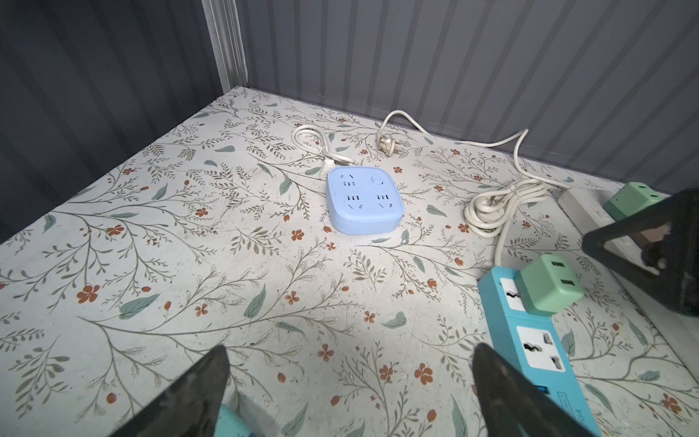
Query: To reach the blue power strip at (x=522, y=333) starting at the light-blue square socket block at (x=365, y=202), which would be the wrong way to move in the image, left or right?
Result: left
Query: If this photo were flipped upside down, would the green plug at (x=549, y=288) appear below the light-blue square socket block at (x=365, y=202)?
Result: no
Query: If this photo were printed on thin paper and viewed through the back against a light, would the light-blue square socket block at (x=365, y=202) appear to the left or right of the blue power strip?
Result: right
